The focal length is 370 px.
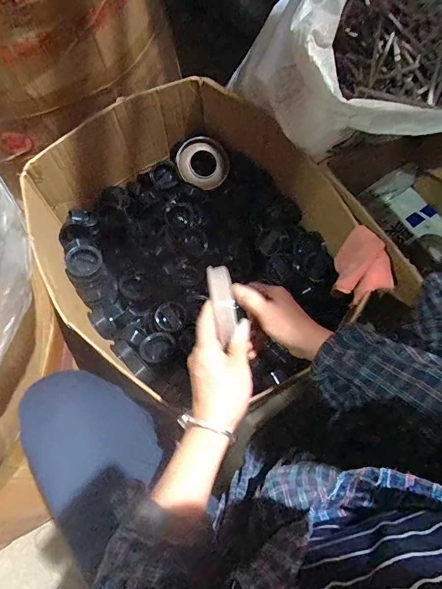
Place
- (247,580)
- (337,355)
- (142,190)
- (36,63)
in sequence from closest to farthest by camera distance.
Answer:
(247,580), (337,355), (36,63), (142,190)

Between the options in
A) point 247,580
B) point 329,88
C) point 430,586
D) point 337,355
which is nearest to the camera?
point 430,586

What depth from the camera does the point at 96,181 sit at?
2.822 feet

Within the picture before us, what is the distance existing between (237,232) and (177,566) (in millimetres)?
661

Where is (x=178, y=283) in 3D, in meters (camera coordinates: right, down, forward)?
(-0.097, -0.024, 0.831)

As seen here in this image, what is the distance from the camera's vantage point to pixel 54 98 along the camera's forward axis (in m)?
0.748

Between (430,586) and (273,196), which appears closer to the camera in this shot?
(430,586)

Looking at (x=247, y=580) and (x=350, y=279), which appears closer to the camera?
(x=247, y=580)

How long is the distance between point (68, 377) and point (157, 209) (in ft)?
1.738

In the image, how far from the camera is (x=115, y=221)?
2.892ft

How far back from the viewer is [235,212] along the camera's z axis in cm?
85.9

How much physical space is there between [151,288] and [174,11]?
1.494 metres

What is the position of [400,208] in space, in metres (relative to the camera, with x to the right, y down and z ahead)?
(0.524, -0.252, 1.072)

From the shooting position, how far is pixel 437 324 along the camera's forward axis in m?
0.464

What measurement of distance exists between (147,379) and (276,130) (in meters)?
0.544

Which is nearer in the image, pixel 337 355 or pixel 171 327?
pixel 337 355

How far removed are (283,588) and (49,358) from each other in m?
0.478

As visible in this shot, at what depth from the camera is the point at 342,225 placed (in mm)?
695

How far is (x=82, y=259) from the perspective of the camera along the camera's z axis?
0.757 meters

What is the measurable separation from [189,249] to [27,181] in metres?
0.360

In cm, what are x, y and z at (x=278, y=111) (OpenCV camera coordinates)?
(10.8, -34.5, 68.9)

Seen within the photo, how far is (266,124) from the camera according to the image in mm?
744

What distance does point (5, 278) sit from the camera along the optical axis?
1.201 feet
